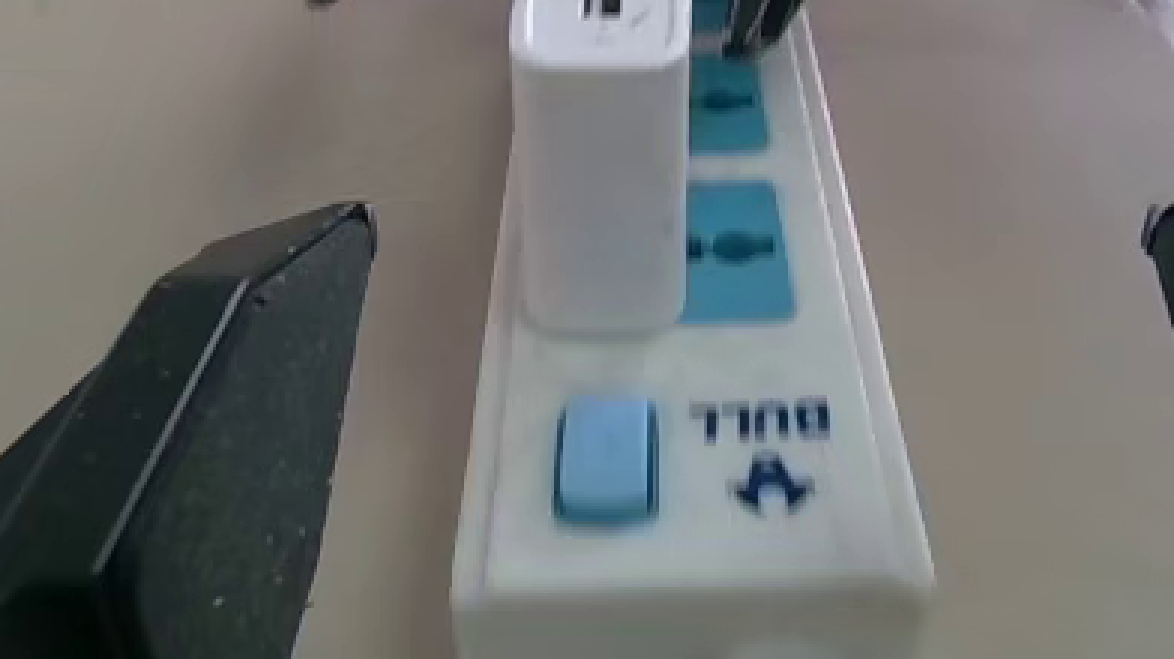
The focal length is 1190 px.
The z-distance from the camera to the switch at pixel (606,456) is 5.9 inches.
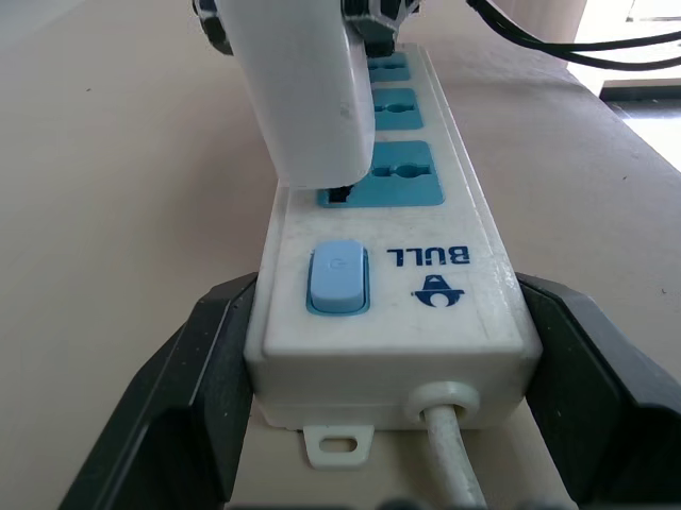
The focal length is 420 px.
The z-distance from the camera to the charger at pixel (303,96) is 3.2 inches.
